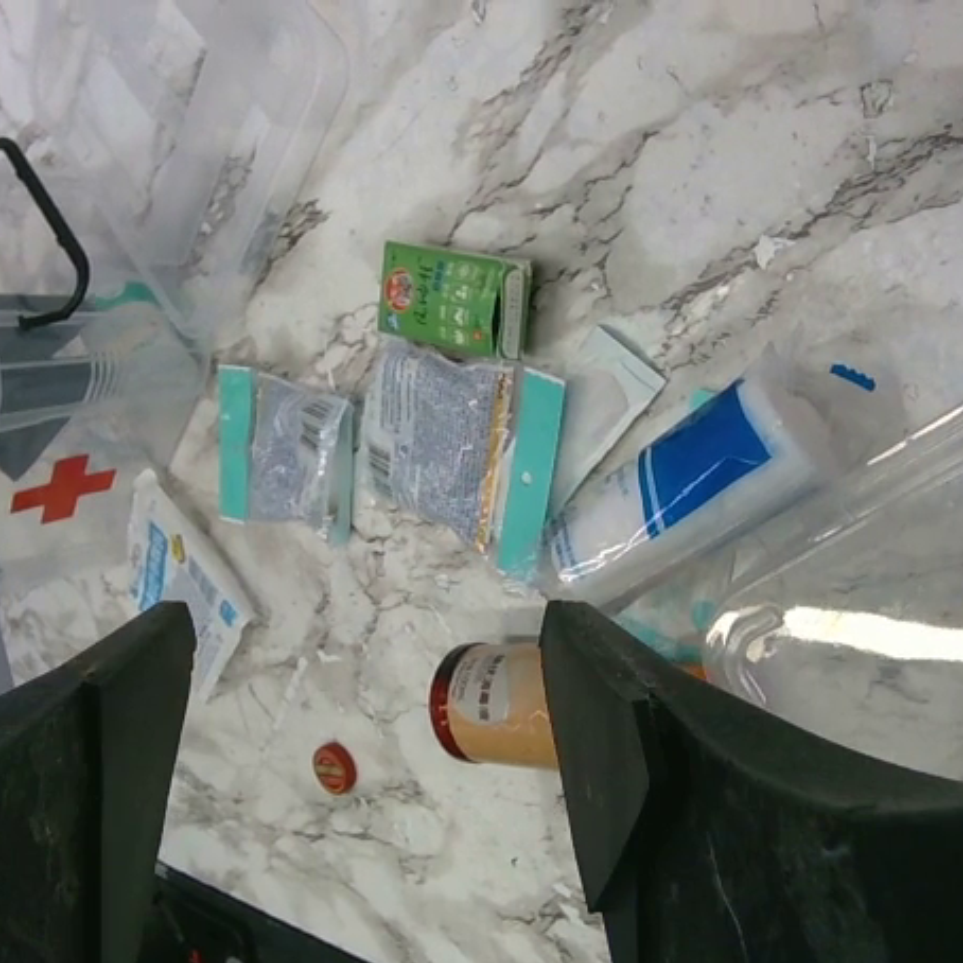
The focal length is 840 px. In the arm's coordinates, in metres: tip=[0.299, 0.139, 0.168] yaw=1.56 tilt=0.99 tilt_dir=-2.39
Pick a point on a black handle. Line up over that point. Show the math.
Black handle: at (83, 270)
Spot straight below the gripper: (678, 511)
Offset right in the picture ~ -0.268 m
Offset up in the picture ~ 0.072 m
Picture right, in the arm's axes = (cos(yaw), sin(yaw)) = (cos(1.56), sin(1.56)) = (0.011, 1.000)
Picture up, in the arm's axes = (-sin(yaw), cos(yaw)) = (-1.000, 0.011)
Move = offset right * picture right + offset up * picture up = -0.268 * (0.011, 1.000) + 0.072 * (-1.000, 0.011) = (-0.075, -0.267) m
New position = tip + move = (0.299, 0.139) + (-0.075, -0.267) = (0.224, -0.128) m
Distance to move = sqrt((-0.075)**2 + (-0.267)**2) = 0.277 m
Lined up already (within 0.02 m)? 0.277 >= 0.02, so no
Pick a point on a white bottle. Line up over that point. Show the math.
White bottle: at (775, 435)
Spot straight below the gripper: (678, 511)
Offset right in the picture ~ 0.023 m
Offset up in the picture ~ 0.022 m
Picture right, in the arm's axes = (cos(yaw), sin(yaw)) = (cos(1.56), sin(1.56)) = (0.011, 1.000)
Picture up, in the arm's axes = (-sin(yaw), cos(yaw)) = (-1.000, 0.011)
Move = offset right * picture right + offset up * picture up = 0.023 * (0.011, 1.000) + 0.022 * (-1.000, 0.011) = (-0.022, 0.023) m
New position = tip + move = (0.299, 0.139) + (-0.022, 0.023) = (0.277, 0.162) m
Distance to move = sqrt((-0.022)**2 + 0.023**2) = 0.032 m
Lined up already (within 0.02 m)? 0.032 >= 0.02, so no
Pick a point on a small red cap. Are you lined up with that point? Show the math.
Small red cap: at (331, 762)
Spot straight below the gripper: (678, 511)
Offset right in the picture ~ -0.194 m
Offset up in the picture ~ -0.169 m
Picture right, in the arm's axes = (cos(yaw), sin(yaw)) = (cos(1.56), sin(1.56)) = (0.011, 1.000)
Picture up, in the arm's axes = (-sin(yaw), cos(yaw)) = (-1.000, 0.011)
Move = offset right * picture right + offset up * picture up = -0.194 * (0.011, 1.000) + (-0.169) * (-1.000, 0.011) = (0.167, -0.196) m
New position = tip + move = (0.299, 0.139) + (0.167, -0.196) = (0.466, -0.057) m
Distance to move = sqrt(0.167**2 + (-0.196)**2) = 0.257 m
Lined up (within 0.02 m)? 0.257 >= 0.02, so no
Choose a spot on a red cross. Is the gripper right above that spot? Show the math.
Red cross: at (73, 482)
Spot straight below the gripper: (678, 511)
Offset right in the picture ~ -0.334 m
Offset up in the picture ~ -0.035 m (measured parallel to the ground, though from here the point appears above the landing spot)
Picture right, in the arm's axes = (cos(yaw), sin(yaw)) = (cos(1.56), sin(1.56)) = (0.011, 1.000)
Picture up, in the arm's axes = (-sin(yaw), cos(yaw)) = (-1.000, 0.011)
Move = offset right * picture right + offset up * picture up = -0.334 * (0.011, 1.000) + (-0.035) * (-1.000, 0.011) = (0.031, -0.334) m
New position = tip + move = (0.299, 0.139) + (0.031, -0.334) = (0.330, -0.195) m
Distance to move = sqrt(0.031**2 + (-0.334)**2) = 0.335 m
Lined up (within 0.02 m)? 0.335 >= 0.02, so no
